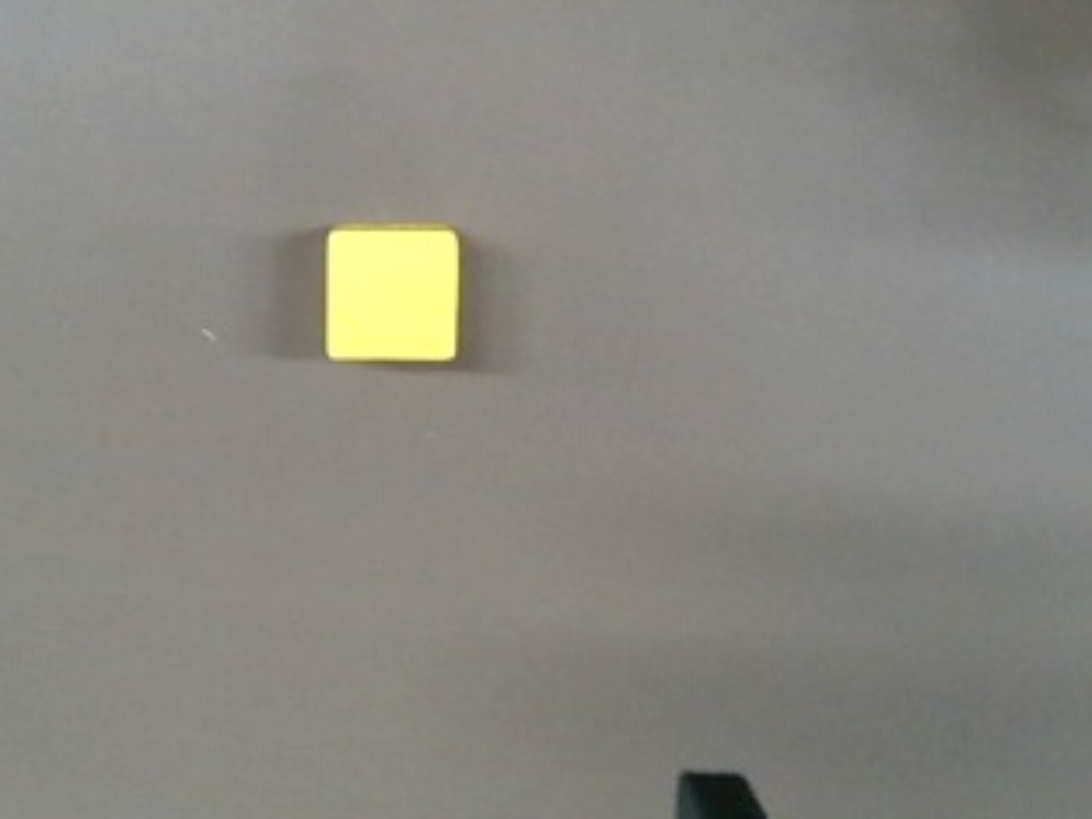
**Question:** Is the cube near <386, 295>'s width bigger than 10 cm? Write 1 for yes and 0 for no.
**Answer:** 0

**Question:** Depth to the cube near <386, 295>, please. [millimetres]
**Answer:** 517

